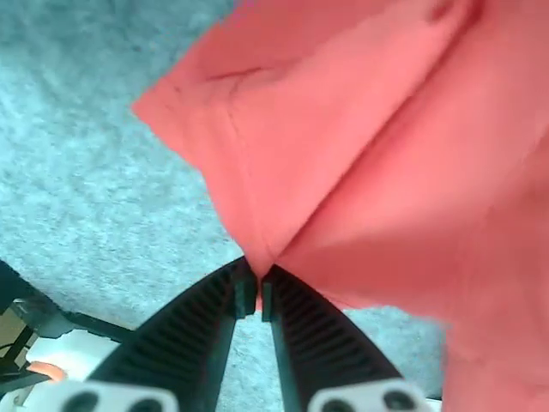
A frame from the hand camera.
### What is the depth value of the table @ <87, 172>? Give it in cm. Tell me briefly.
From where the picture was taken, the table @ <87, 172> is about 14.0 cm away.

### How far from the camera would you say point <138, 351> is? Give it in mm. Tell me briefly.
The range from the camera to point <138, 351> is 86 mm.

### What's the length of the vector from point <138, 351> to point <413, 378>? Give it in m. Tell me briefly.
The 3D distance between point <138, 351> and point <413, 378> comes to 0.164 m.

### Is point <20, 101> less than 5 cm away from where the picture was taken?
No

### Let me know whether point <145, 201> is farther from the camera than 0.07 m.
Yes

